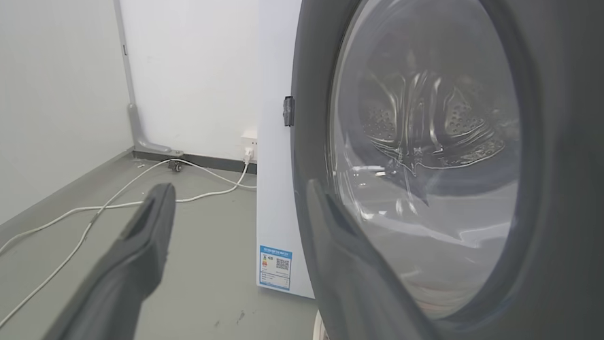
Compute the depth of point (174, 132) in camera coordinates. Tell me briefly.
1287 mm from the camera.
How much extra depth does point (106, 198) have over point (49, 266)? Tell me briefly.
By about 302 mm.
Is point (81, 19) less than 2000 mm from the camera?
Yes.
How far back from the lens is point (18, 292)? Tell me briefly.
It's about 700 mm away.
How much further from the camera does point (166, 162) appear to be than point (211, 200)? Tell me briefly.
I'd say 198 mm.
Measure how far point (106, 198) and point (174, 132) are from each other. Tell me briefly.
Just about 366 mm.
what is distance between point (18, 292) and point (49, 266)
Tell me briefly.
It comes to 92 mm.
